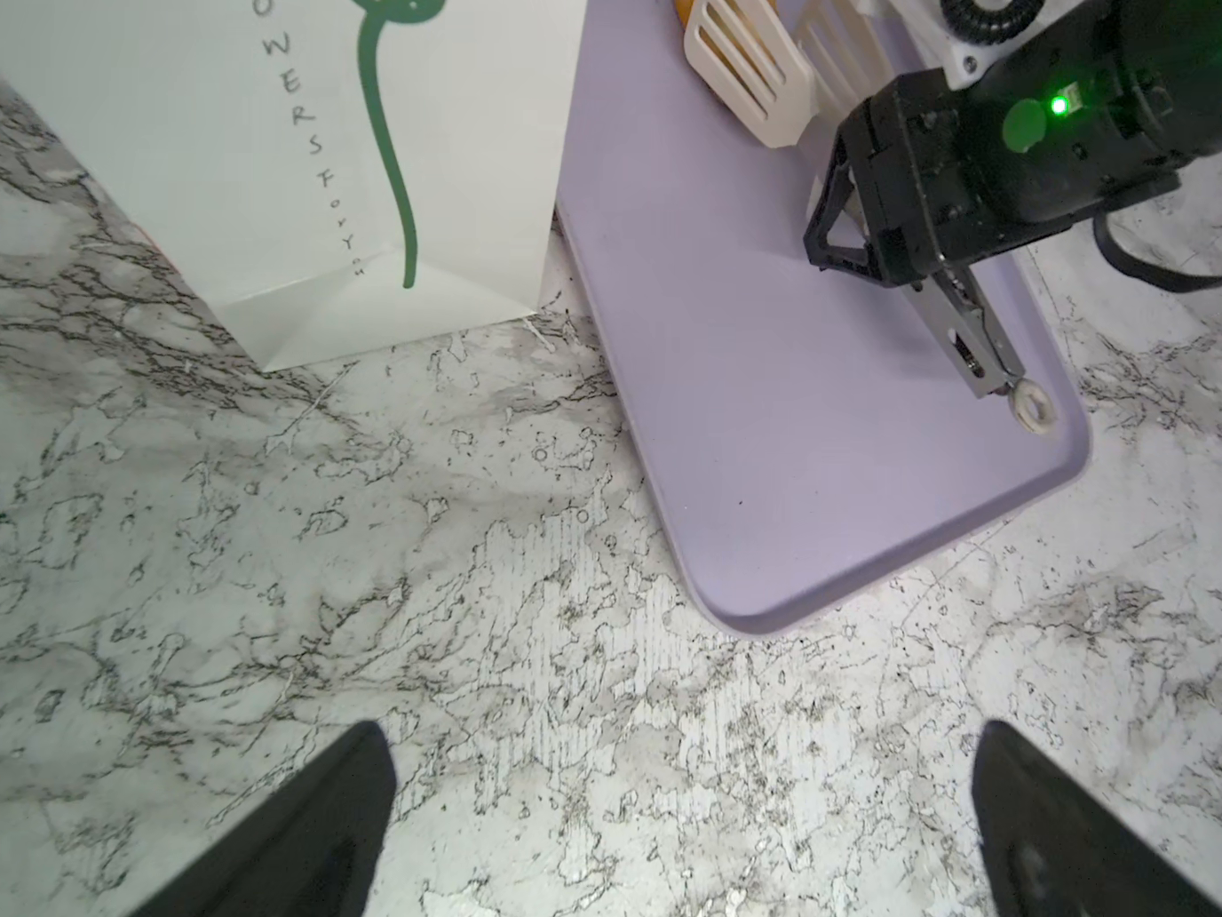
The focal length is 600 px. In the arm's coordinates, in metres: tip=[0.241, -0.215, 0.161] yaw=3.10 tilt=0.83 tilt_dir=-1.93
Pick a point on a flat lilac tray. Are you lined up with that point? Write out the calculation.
Flat lilac tray: at (767, 440)
Going straight down, the gripper lands at: (540, 675)
Offset right in the picture ~ 0.103 m
Offset up in the picture ~ 0.096 m
Picture right, in the arm's axes = (cos(yaw), sin(yaw)) = (cos(3.10), sin(3.10)) = (-0.999, 0.042)
Picture up, in the arm's axes = (-sin(yaw), cos(yaw)) = (-0.042, -0.999)
Move = offset right * picture right + offset up * picture up = 0.103 * (-0.999, 0.042) + 0.096 * (-0.042, -0.999) = (-0.107, -0.092) m
New position = tip + move = (0.241, -0.215) + (-0.107, -0.092) = (0.134, -0.307) m
Distance to move = sqrt((-0.107)**2 + (-0.092)**2) = 0.141 m
Lined up (within 0.02 m)? 0.141 >= 0.02, so no
